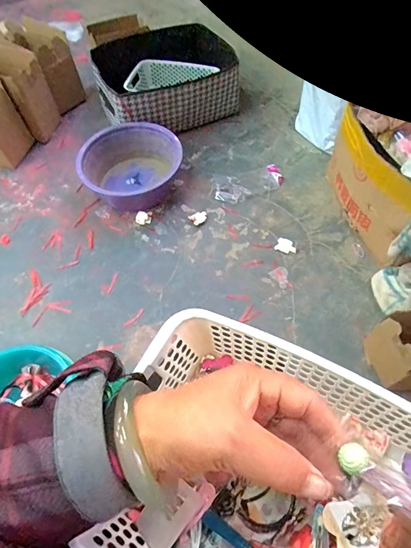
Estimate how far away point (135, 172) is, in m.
1.002
